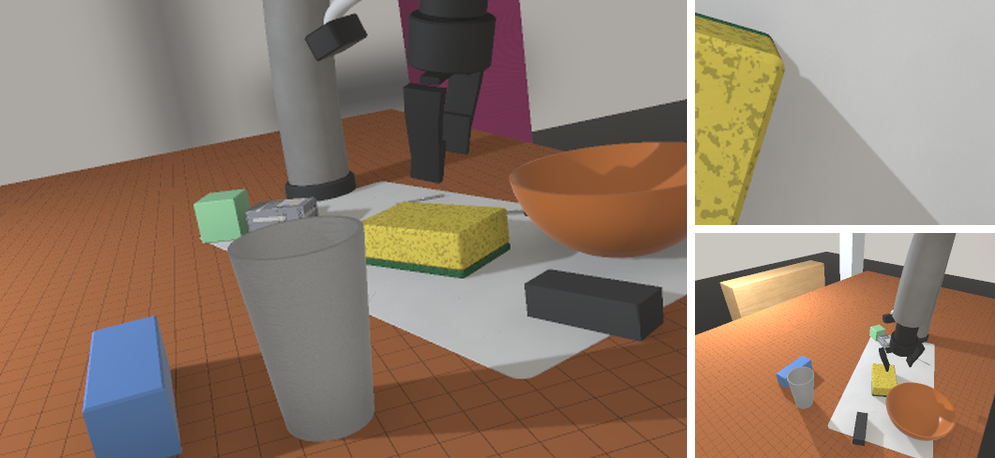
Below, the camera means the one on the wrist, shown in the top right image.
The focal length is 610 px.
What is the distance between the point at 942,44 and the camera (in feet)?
0.612

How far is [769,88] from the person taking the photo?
0.469ft

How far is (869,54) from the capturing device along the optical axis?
0.183 metres

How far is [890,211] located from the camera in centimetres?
19.9
